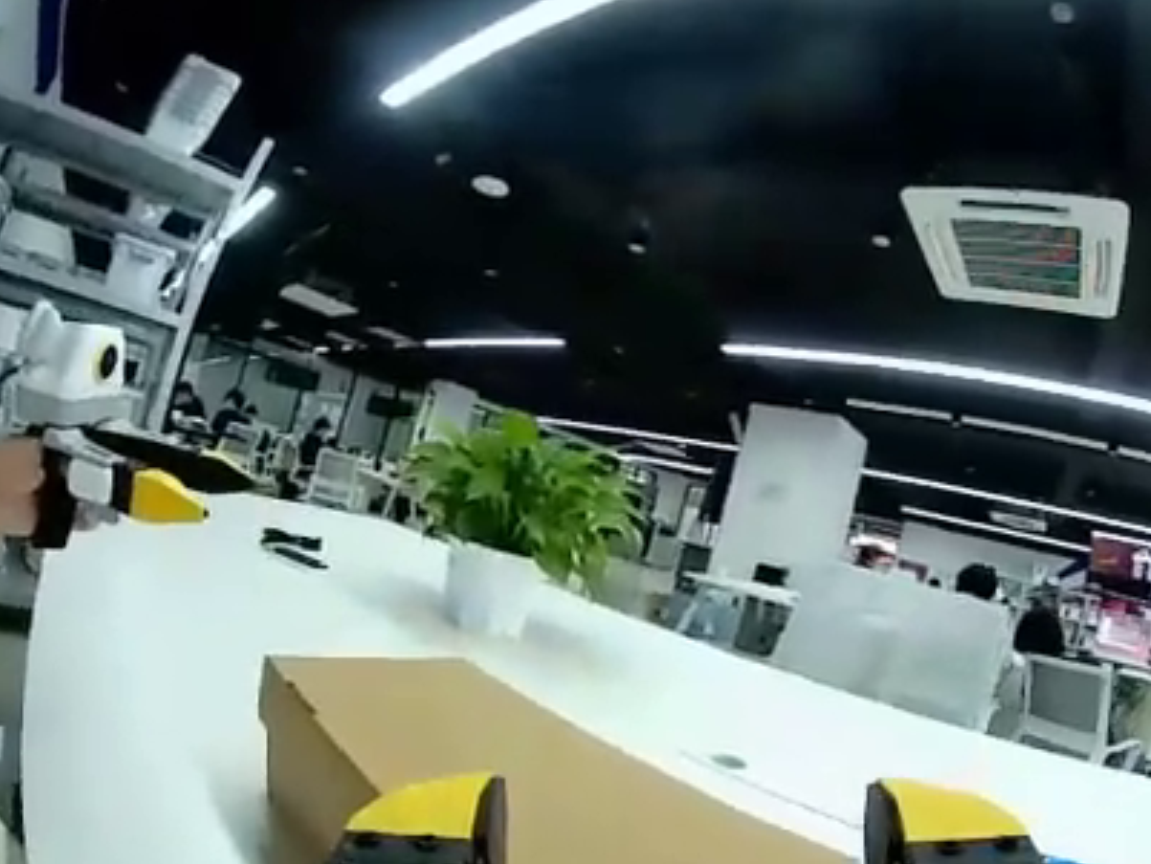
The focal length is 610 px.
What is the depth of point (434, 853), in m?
0.079
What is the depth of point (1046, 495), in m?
4.601
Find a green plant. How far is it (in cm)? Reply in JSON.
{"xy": [498, 486], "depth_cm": 81.2}
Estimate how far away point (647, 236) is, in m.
3.325
